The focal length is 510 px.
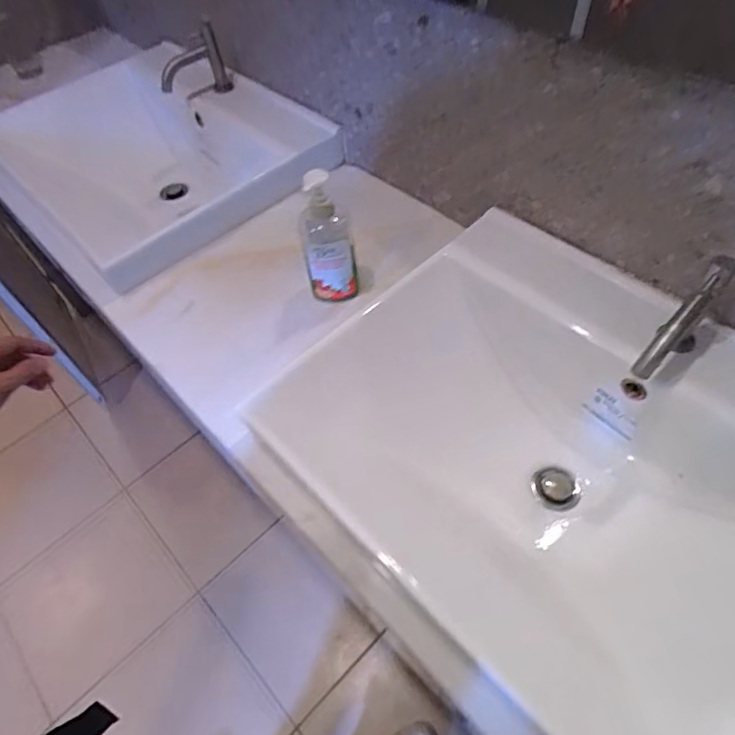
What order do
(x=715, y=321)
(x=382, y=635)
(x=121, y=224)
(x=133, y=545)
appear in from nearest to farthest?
1. (x=715, y=321)
2. (x=121, y=224)
3. (x=382, y=635)
4. (x=133, y=545)

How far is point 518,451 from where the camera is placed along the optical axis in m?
0.675

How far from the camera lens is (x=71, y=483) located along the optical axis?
1.575m

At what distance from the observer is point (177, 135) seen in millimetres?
1107

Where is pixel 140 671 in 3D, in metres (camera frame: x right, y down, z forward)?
(-0.539, 0.722, 1.222)

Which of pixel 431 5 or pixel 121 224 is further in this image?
pixel 121 224

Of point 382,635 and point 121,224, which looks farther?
point 382,635

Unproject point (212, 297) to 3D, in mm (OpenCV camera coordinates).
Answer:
(-252, -113, 837)

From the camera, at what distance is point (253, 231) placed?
92.8 centimetres

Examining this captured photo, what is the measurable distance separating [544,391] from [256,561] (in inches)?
38.71

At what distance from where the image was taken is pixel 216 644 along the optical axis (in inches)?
49.60

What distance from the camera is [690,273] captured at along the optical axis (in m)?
0.612

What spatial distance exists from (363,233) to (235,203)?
23.3cm

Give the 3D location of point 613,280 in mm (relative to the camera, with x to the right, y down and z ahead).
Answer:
(318, -113, 666)

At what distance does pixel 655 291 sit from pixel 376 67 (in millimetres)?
512

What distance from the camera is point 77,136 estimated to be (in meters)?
1.221

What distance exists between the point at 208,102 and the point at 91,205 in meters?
0.358

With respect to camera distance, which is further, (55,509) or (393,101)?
(55,509)

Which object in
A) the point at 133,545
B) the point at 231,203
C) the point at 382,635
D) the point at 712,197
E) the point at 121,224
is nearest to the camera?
the point at 712,197

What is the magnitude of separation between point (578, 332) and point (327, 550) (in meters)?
0.419

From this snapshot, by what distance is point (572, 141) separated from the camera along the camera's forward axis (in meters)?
0.614

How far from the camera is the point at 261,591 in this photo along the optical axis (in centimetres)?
132.9

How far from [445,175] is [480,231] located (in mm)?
134
